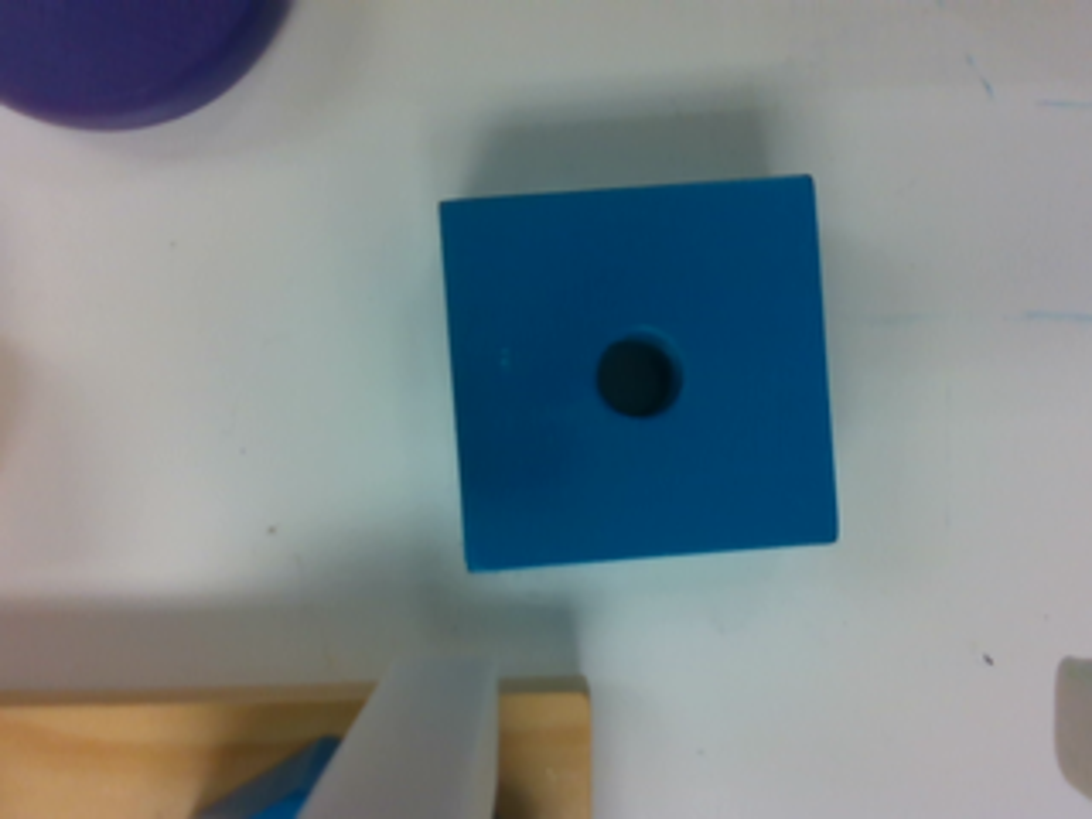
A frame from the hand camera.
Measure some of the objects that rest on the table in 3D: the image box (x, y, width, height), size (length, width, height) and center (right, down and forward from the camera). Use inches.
blue square block: [440, 177, 396, 393]; [2.7, 2.7, 1.2]; [0.7, -0.3, 8.1] in

